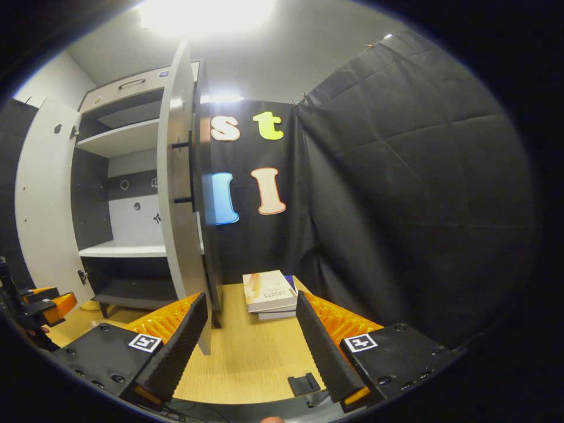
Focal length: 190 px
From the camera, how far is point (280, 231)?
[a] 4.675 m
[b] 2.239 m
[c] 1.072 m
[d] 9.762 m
[c] 1.072 m

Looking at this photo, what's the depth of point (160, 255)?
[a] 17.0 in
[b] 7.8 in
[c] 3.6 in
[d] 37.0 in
[a] 17.0 in

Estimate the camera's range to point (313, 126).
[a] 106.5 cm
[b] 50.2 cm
[a] 106.5 cm

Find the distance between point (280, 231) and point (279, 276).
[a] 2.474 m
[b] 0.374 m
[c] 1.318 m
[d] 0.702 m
[b] 0.374 m

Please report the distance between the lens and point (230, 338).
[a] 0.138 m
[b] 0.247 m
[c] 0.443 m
[c] 0.443 m

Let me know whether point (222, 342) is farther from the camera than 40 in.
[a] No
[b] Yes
[a] No

